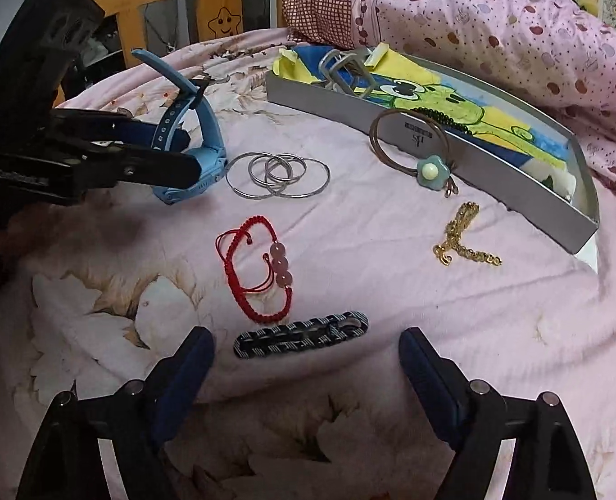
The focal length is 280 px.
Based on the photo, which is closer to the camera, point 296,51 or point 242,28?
point 296,51

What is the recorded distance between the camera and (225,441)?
82 mm

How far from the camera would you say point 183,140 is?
18.4cm

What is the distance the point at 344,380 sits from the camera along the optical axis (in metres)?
0.10

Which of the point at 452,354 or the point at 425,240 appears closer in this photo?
the point at 452,354

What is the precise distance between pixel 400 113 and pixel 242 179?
0.421 ft

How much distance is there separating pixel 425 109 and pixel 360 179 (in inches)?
6.45

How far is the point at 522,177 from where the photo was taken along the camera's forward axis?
14.5 centimetres

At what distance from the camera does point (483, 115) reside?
27.6 cm

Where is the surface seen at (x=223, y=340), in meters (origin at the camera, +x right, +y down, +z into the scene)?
(-0.037, 0.039, 0.112)

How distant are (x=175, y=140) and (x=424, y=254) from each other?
0.18m

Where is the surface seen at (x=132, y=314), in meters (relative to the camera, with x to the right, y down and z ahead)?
(-0.090, 0.033, 0.119)

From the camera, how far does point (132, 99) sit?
302mm

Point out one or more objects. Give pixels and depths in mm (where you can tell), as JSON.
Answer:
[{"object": "green flower", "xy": [428, 169], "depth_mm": 171}, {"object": "red cord bracelet", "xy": [262, 268]}, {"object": "gold chain", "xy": [455, 234]}, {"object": "black patterned hair clip", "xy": [302, 340], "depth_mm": 111}]

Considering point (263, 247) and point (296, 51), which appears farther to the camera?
point (296, 51)

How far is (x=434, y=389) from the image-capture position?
0.07 metres

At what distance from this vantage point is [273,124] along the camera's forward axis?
0.23 metres

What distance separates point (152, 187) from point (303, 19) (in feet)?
1.72
